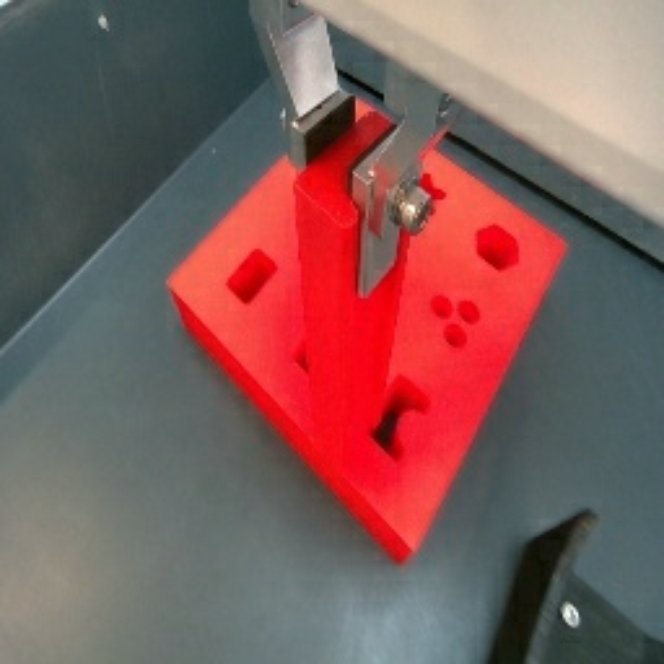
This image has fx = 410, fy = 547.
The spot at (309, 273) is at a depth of 5.6 inches.
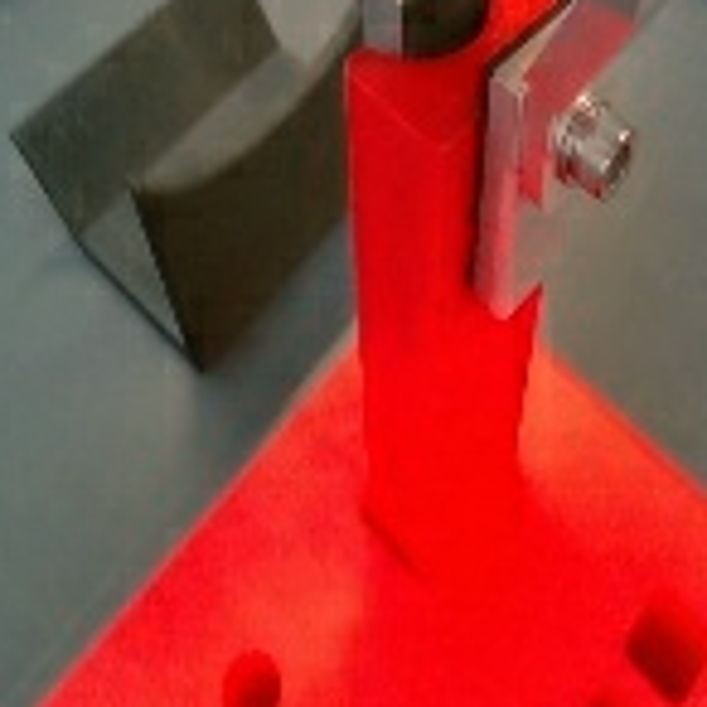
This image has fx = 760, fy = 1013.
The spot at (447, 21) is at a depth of 5.1 inches.
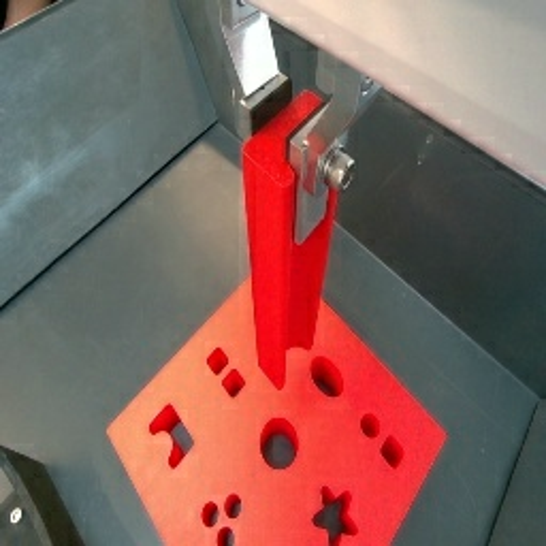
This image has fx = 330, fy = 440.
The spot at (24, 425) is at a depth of 14.3 inches.
